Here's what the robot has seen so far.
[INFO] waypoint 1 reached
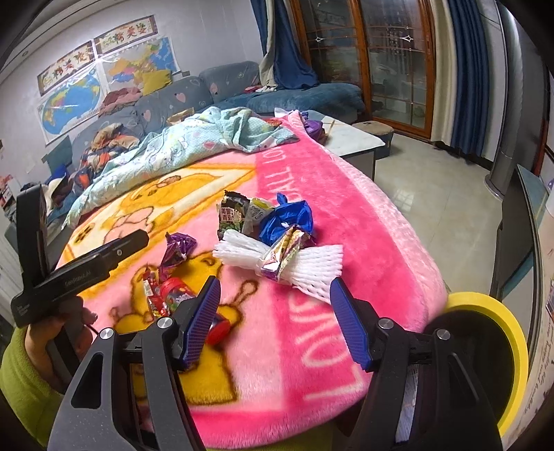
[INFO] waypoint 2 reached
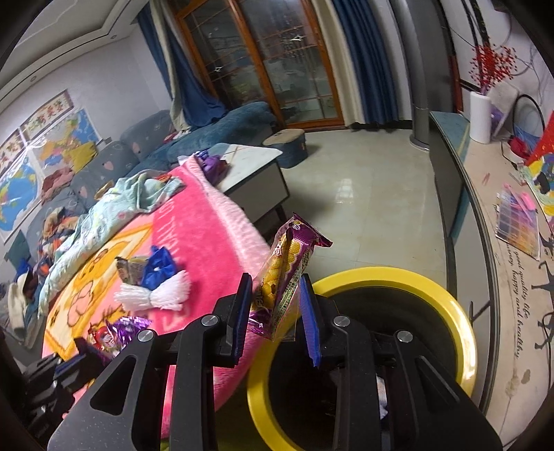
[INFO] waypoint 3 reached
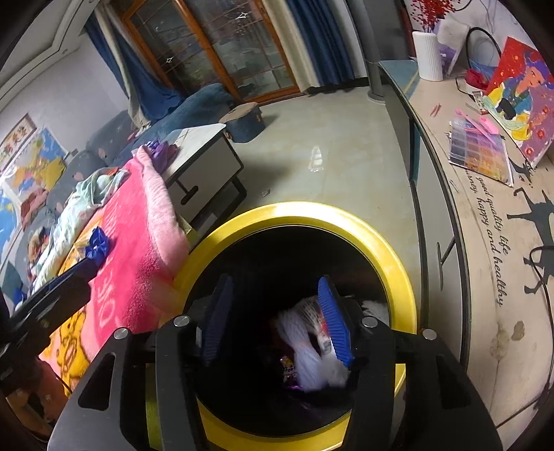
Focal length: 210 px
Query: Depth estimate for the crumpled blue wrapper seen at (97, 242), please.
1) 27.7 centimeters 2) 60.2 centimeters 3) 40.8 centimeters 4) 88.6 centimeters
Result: 1
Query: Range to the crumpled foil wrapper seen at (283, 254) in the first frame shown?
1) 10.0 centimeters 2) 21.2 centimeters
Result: 2
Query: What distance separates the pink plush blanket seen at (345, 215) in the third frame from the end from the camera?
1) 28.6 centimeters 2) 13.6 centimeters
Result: 1
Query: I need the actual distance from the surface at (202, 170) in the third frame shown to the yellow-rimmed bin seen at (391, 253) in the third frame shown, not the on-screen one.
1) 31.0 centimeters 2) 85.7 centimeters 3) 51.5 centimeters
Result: 2
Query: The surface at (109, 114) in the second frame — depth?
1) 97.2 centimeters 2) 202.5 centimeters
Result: 2
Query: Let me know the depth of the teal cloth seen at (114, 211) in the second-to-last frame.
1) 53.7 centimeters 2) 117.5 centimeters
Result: 1
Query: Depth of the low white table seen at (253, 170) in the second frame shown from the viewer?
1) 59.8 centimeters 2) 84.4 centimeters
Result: 2
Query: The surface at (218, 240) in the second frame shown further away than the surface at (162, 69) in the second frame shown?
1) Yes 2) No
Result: 2
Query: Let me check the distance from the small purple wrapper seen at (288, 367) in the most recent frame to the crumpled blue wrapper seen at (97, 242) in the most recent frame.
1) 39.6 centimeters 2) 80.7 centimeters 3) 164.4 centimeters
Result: 1
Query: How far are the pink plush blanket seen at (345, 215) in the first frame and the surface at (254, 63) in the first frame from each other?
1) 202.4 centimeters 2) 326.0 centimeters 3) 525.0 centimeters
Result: 2
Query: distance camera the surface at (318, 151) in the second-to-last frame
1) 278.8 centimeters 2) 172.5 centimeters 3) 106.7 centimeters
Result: 2
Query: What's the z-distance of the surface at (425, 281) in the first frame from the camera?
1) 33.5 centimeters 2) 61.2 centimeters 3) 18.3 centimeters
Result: 3
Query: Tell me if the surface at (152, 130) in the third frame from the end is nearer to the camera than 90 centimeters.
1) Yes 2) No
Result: 2
